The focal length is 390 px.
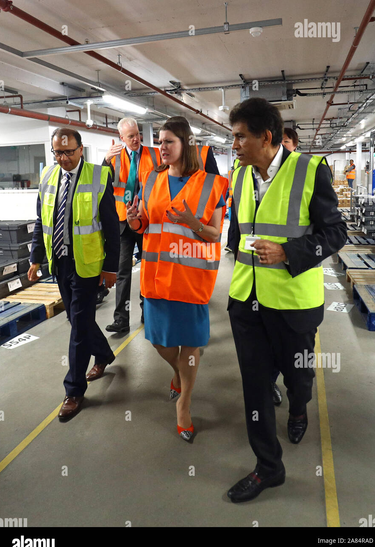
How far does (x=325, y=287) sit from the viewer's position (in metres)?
6.61

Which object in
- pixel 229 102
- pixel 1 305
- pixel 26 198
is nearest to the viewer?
pixel 1 305

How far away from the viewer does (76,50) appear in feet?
20.9

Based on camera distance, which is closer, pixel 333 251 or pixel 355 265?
pixel 333 251

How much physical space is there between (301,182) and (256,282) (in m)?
0.54

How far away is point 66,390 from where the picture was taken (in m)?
3.04

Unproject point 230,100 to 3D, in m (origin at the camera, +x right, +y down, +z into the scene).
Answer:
(1.57, -6.29, 14.25)

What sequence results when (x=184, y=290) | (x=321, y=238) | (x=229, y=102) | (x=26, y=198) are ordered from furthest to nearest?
(x=229, y=102), (x=26, y=198), (x=184, y=290), (x=321, y=238)

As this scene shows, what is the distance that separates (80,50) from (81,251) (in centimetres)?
476

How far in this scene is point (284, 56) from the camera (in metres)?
8.93

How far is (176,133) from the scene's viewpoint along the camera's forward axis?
2.40 meters

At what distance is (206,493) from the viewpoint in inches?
86.2

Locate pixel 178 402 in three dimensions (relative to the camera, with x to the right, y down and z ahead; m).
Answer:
(-0.06, 0.88, 2.69)

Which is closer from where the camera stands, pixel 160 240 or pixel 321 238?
pixel 321 238

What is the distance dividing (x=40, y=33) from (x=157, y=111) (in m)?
6.23

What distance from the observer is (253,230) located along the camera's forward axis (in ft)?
6.61

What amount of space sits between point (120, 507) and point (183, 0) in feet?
21.1

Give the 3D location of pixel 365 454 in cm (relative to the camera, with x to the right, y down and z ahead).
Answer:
(112, 114, 248)

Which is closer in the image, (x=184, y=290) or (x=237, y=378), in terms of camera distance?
(x=184, y=290)

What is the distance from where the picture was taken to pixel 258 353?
205 centimetres

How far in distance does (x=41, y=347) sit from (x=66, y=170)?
2.18 m

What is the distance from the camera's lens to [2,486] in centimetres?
231

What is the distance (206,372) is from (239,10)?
5.69 meters
